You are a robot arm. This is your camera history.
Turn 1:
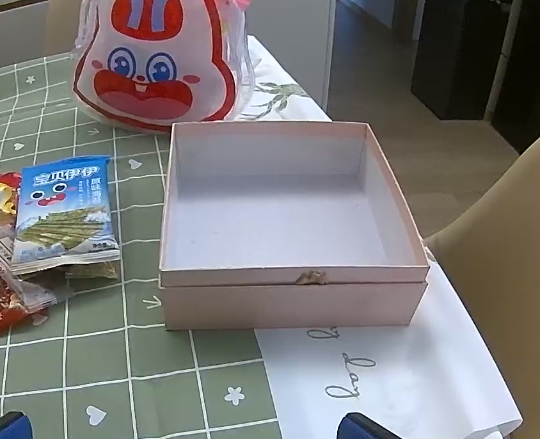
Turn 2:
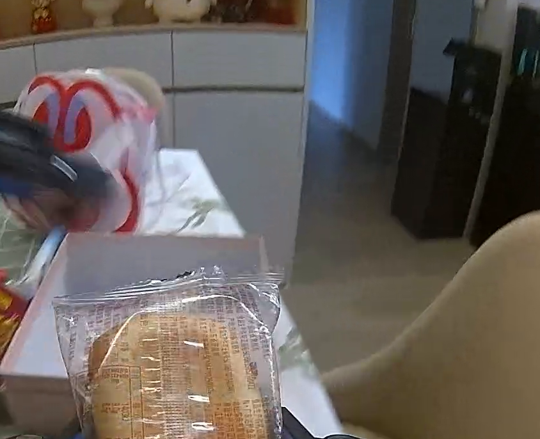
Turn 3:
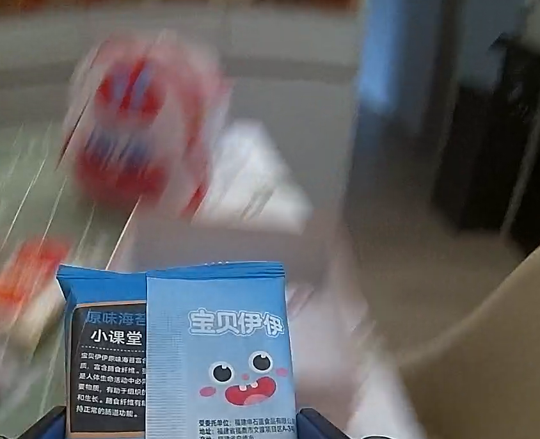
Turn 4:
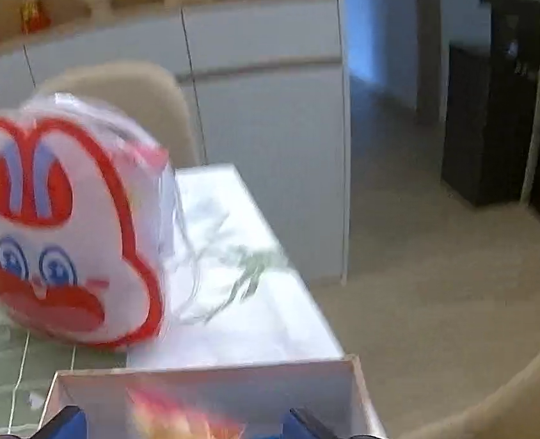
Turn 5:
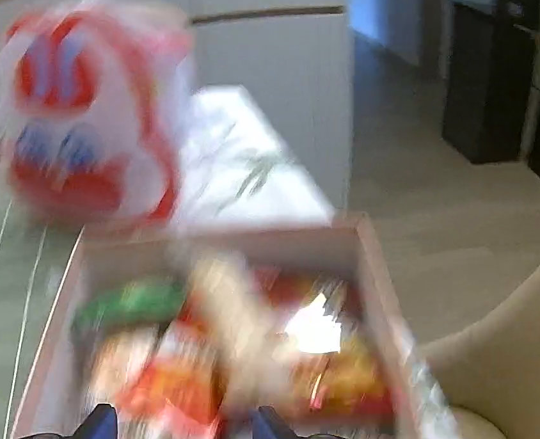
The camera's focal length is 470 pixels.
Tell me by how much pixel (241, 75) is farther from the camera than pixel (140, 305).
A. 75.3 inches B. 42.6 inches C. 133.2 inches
B.
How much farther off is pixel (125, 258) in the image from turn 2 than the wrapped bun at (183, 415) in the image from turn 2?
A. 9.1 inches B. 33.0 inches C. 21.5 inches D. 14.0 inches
D.
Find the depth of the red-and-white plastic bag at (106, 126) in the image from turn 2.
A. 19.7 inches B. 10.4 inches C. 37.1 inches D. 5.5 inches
A.
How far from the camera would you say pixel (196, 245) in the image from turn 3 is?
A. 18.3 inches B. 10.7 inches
A.
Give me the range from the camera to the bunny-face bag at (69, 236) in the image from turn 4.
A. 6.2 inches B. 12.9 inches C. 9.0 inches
B.
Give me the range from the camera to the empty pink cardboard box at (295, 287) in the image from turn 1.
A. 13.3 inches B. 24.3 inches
A.
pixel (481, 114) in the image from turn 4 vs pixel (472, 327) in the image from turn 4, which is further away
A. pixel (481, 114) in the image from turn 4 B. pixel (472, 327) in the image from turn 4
A.
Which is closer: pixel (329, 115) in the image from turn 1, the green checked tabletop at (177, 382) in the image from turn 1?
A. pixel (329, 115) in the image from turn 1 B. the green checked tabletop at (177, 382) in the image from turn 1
B.
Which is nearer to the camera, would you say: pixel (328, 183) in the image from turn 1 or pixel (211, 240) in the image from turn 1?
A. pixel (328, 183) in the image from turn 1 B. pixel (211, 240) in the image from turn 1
B.
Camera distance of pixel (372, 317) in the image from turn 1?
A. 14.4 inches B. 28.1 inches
A.
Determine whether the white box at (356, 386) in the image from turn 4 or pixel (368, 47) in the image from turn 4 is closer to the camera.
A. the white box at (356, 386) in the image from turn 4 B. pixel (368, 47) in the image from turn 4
A.
